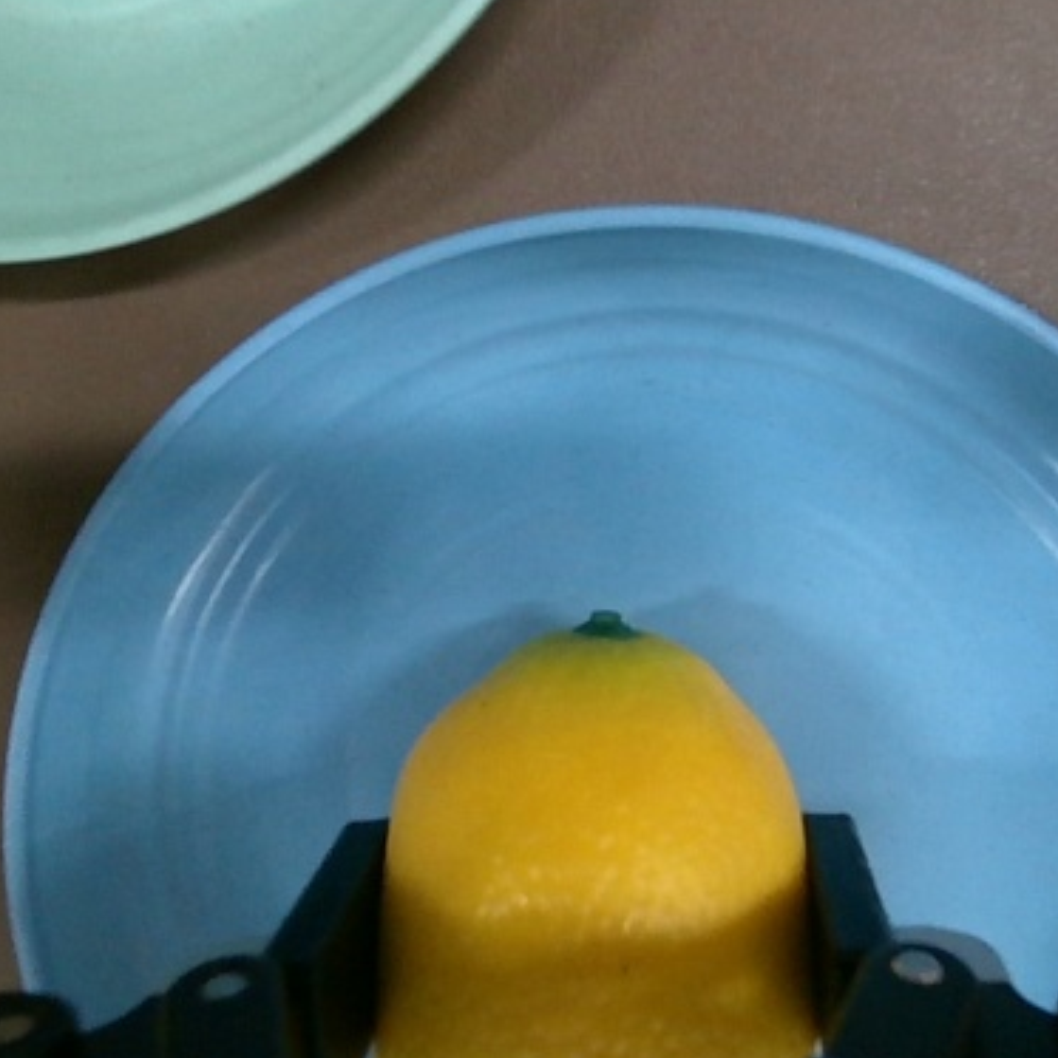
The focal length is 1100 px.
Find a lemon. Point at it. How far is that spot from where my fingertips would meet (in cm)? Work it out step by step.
Where the fingertips would meet: at (598, 866), depth ~ 16.4 cm
Lemon: at (588, 920), depth ~ 12.1 cm
Forward = object depth - fingertip depth = 12.1 - 16.4 = -4.3 cm
Right of the fingertips ~ 0.2 cm
Down from the fingertips ~ -1.0 cm
Straight-line distance = sqrt(forward**2 + right**2 + down**2) = sqrt((-4.3)**2 + 0.2**2 + (-1.0)**2) = 4.4 cm
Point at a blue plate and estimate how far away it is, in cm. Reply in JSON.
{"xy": [1033, 605], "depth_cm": 16.8}
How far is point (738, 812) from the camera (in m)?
0.133
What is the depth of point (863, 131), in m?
0.168
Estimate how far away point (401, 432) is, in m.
0.168
